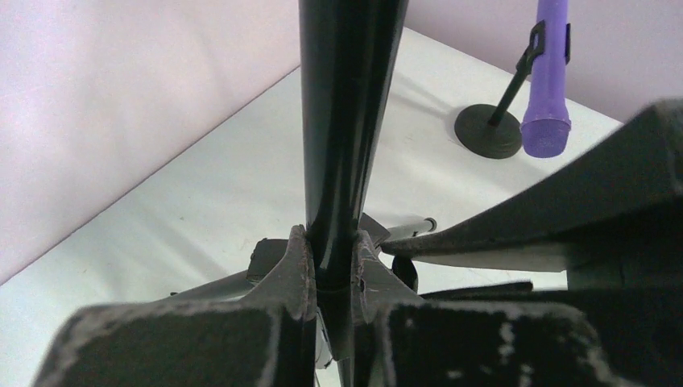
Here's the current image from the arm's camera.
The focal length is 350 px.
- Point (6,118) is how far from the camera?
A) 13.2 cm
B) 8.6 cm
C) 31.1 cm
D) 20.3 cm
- C
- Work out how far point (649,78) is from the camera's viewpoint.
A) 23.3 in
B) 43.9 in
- A
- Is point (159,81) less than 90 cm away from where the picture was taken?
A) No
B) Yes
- B
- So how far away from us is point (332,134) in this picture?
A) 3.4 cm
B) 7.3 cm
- B
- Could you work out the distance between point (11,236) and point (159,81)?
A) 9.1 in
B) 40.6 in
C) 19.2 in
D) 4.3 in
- A
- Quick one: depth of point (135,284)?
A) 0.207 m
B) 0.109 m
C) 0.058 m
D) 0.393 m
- D
